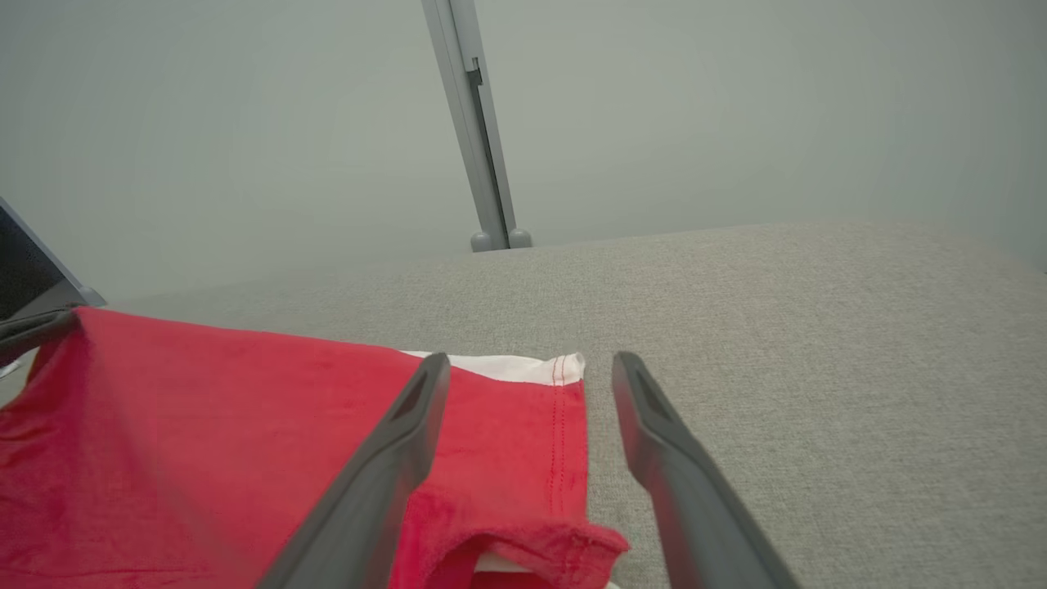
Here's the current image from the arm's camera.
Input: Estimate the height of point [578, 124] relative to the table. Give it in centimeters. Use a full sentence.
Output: Measured up from the table, point [578, 124] is at 4.7 centimeters.
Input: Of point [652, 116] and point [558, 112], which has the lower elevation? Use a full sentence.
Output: Of point [652, 116] and point [558, 112], point [652, 116] is lower.
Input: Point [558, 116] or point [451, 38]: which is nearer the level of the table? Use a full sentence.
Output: The one that's lower is point [558, 116].
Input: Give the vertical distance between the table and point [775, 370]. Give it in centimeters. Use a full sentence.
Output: Relative to the table, the height of point [775, 370] is 0.0 centimeters.
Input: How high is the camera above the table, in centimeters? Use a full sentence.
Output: The lens's height over the table is 17.2 centimeters.
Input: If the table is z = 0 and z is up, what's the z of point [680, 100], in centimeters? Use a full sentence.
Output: Point [680, 100] is 6.4 centimeters above the table.
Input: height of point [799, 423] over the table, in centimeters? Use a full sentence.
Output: Point [799, 423] is 0.0 centimeters above the table.
